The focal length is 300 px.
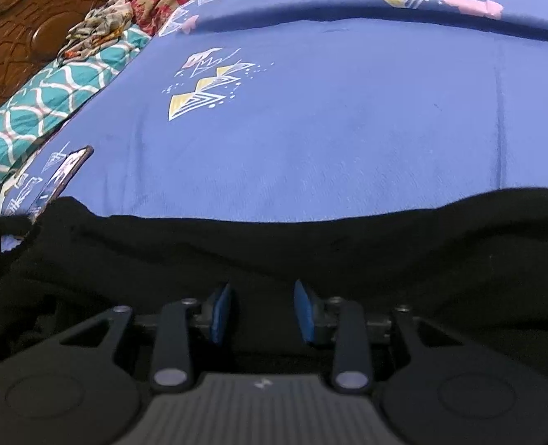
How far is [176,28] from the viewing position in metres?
0.621

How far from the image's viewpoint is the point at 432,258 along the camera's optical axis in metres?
0.112

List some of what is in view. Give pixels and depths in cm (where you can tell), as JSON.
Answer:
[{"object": "carved wooden headboard", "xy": [0, 42]}, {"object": "blue patterned sheet", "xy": [330, 125], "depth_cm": 23.0}]

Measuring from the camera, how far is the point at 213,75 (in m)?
0.374

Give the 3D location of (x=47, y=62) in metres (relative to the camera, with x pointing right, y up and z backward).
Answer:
(-0.746, 0.529, -0.699)

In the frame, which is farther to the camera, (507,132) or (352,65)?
(352,65)

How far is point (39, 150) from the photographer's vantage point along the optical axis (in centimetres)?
51.1

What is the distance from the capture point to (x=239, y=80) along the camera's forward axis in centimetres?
33.3

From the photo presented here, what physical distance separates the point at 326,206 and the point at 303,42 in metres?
0.296

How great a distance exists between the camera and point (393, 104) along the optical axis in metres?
0.224

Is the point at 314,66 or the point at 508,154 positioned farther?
the point at 314,66

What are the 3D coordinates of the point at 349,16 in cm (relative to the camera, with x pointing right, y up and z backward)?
(11.8, 30.8, -37.5)

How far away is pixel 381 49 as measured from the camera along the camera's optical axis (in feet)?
0.955

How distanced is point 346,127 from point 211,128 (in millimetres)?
129

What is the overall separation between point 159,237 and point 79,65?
2.372 feet

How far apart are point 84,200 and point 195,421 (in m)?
0.311

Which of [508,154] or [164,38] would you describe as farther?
[164,38]

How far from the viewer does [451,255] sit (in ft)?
0.358
